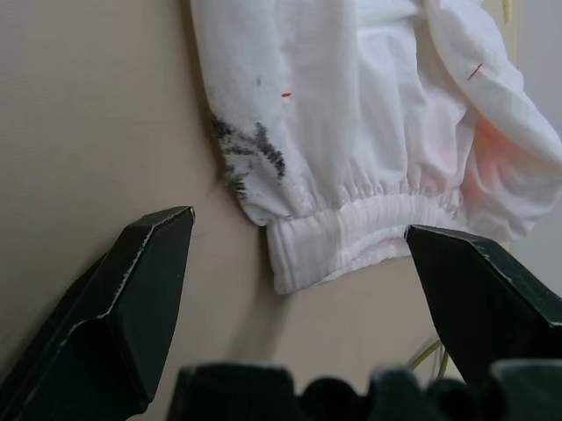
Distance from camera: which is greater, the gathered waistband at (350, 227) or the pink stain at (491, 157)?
the pink stain
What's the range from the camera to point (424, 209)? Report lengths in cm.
19.0cm
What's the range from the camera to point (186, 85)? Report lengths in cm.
9.6cm
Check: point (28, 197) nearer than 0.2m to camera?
yes
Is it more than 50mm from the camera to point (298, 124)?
yes
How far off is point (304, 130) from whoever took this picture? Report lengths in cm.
11.3cm
